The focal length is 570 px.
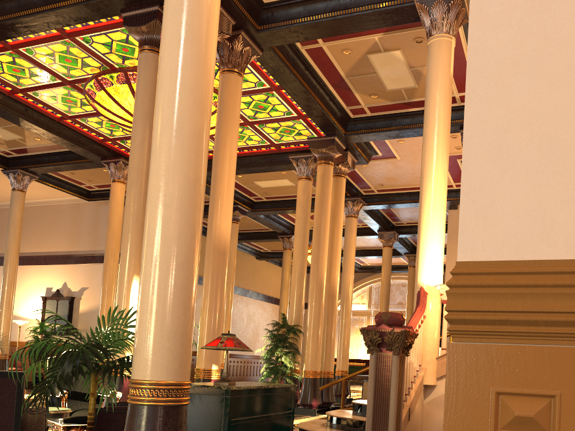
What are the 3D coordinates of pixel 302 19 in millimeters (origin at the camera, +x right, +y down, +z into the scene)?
(190, -2734, 8794)

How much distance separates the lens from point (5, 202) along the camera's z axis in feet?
71.3

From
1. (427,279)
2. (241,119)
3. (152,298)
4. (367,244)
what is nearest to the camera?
(152,298)

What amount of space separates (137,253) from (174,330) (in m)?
4.87

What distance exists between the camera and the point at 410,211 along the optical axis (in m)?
18.8

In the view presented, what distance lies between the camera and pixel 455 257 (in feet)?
54.8

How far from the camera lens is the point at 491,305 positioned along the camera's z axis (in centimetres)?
131

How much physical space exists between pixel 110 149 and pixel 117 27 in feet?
19.0

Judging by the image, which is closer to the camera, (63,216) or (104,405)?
(104,405)

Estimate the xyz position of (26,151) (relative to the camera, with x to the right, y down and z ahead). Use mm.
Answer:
(-6779, -1576, 15920)

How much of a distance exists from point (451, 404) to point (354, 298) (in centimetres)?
2845

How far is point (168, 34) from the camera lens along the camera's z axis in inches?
152

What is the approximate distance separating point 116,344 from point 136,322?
1.62 feet

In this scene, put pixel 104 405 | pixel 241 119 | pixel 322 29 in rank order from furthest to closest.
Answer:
pixel 241 119 → pixel 322 29 → pixel 104 405

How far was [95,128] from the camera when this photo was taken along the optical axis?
1397 centimetres

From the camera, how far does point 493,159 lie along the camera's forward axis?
1427 millimetres

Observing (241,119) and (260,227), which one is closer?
(241,119)

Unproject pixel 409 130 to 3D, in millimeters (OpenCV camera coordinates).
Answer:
(2458, -1707, 11936)

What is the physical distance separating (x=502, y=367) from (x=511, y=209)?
1.26 feet

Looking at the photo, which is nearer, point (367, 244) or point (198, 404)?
point (198, 404)

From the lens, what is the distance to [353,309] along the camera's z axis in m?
29.0

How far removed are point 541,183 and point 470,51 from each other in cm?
40

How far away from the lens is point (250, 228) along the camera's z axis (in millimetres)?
22651
